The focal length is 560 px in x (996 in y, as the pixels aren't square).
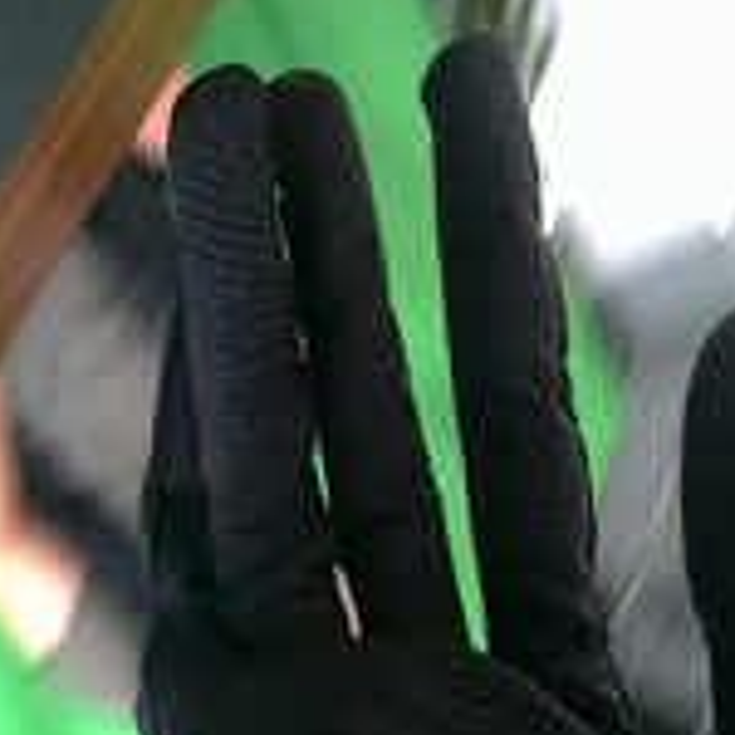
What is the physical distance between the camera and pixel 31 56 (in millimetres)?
300

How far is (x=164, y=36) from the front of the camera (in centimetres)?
45.9

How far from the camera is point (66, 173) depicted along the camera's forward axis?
1.411 feet

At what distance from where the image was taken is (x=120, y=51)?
1.302 feet

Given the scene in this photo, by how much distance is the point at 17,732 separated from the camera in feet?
3.96

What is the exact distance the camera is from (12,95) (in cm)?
30.3
